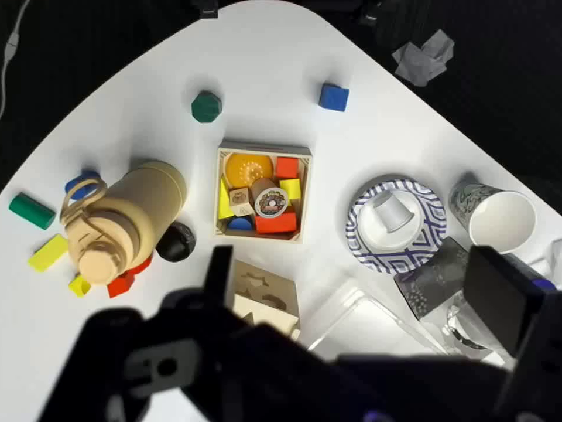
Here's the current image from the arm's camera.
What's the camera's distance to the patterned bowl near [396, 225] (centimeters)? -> approx. 65.6 centimeters
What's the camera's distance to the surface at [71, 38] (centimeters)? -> approx. 134.0 centimeters
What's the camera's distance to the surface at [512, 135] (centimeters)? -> approx. 145.1 centimeters
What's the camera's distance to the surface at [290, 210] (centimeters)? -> approx. 64.7 centimeters
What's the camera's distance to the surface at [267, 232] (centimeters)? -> approx. 64.8 centimeters
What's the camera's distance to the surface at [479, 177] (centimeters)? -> approx. 67.7 centimeters
